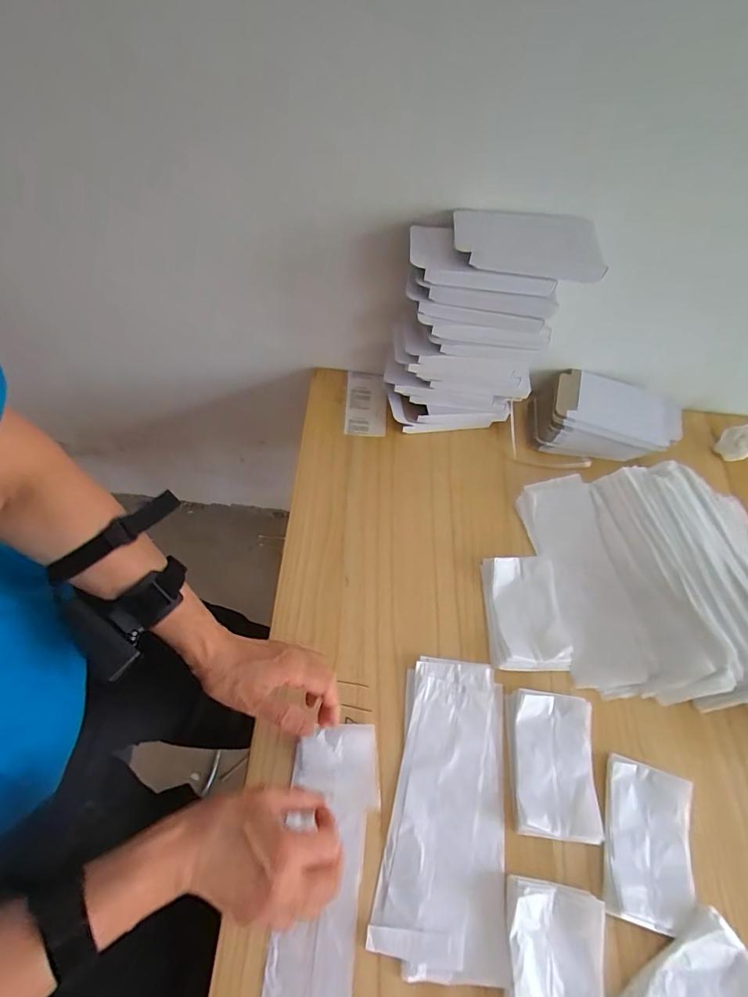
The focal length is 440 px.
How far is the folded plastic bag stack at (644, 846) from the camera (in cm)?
43.7
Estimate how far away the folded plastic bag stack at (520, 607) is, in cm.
53.6
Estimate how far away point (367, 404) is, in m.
0.685
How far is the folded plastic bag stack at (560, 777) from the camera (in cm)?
45.9
